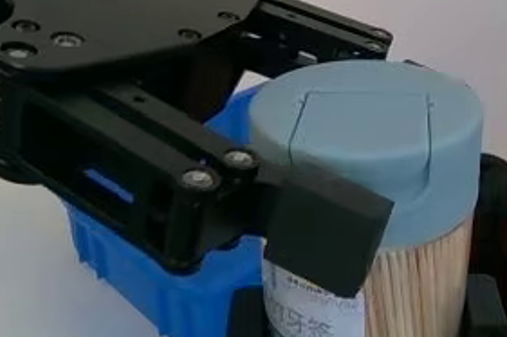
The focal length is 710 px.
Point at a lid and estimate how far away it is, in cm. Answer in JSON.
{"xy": [396, 127], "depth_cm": 11.5}
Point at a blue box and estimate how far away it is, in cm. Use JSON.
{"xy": [188, 307], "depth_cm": 40.4}
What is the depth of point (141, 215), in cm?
11.6
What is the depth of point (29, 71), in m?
0.12
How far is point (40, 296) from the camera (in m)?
0.47
